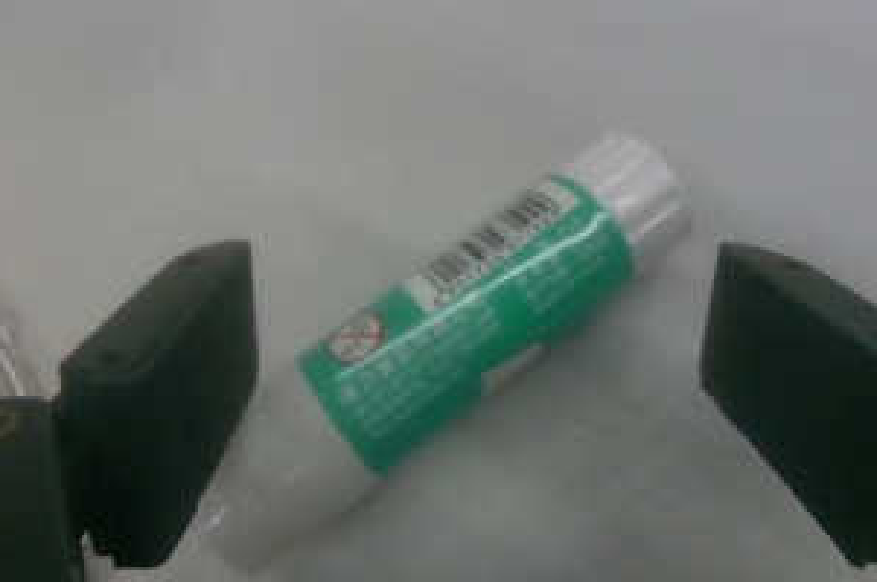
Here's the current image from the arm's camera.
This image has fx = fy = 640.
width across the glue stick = 2.4 centimeters
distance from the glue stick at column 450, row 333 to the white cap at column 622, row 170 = 4.1 centimeters
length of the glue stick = 9.4 centimeters
